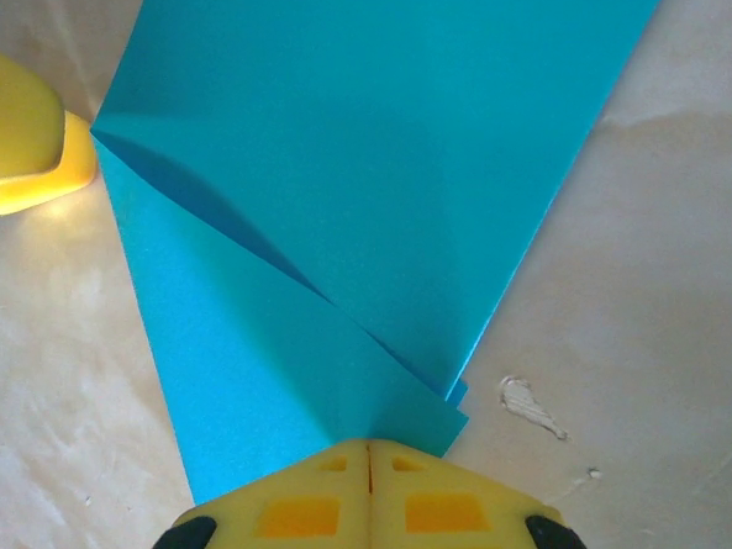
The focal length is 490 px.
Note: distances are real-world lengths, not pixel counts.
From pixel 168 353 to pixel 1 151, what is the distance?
5.4 centimetres

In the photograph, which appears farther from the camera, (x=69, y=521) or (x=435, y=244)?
(x=69, y=521)

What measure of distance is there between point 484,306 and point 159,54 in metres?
0.087

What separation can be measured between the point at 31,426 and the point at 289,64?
13.1 cm

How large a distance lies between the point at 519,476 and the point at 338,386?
3.6cm

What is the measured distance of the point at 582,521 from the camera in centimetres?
7.8

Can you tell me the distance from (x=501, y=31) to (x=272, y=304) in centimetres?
6.4

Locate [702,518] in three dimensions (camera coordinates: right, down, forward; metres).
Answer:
(0.050, 0.036, 0.071)

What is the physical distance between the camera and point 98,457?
0.130 m

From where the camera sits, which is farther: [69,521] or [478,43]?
[69,521]

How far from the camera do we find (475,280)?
0.268 ft

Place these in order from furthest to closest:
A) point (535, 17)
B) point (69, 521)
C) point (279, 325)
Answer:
point (69, 521), point (279, 325), point (535, 17)

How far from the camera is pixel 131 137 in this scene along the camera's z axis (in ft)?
0.363

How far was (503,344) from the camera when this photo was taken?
0.267 feet

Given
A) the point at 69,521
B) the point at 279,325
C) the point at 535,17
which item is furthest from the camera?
the point at 69,521

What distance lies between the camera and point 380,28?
84 mm

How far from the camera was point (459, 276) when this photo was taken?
0.082 meters

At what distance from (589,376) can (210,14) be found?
9.9 centimetres

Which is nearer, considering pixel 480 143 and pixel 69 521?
pixel 480 143

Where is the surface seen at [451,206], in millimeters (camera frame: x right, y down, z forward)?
(14, -11, 82)

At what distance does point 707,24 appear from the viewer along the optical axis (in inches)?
2.60

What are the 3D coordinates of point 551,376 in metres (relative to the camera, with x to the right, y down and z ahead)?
(0.030, 0.017, 0.079)

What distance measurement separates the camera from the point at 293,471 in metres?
0.076
